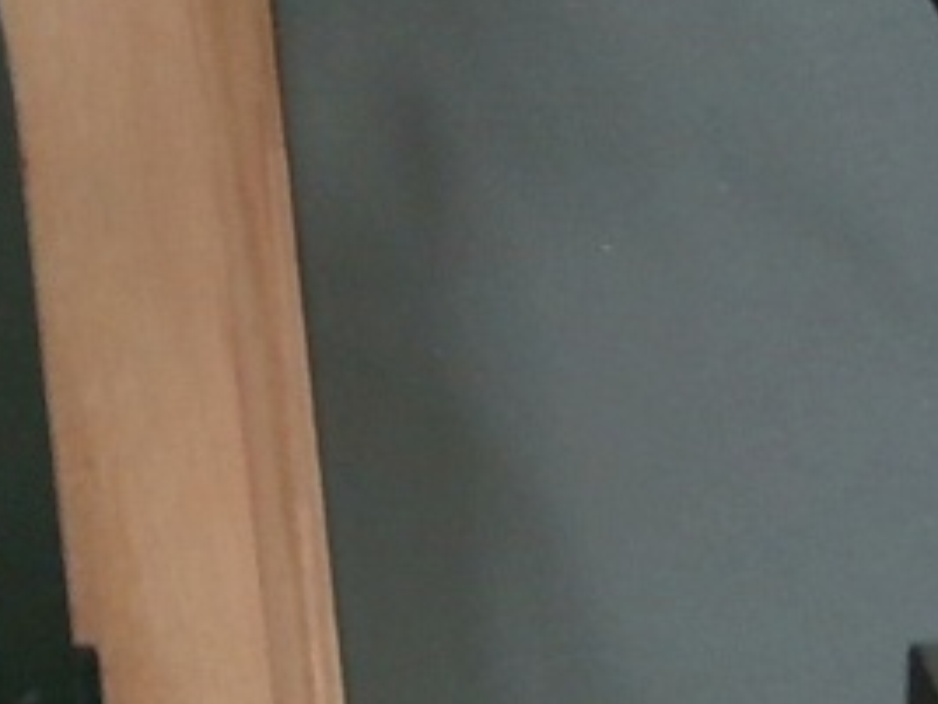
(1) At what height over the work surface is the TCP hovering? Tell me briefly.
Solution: The tips are 0.226 m up.
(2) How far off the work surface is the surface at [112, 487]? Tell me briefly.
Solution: Its height is 0.198 m.
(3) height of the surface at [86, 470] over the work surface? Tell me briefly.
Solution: Its height is 0.204 m.
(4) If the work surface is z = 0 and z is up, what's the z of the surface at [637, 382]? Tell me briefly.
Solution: Its height is 0.000 m.
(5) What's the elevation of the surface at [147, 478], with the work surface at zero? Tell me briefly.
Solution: Its height is 0.188 m.
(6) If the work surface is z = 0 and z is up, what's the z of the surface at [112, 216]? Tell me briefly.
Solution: Its height is 0.186 m.
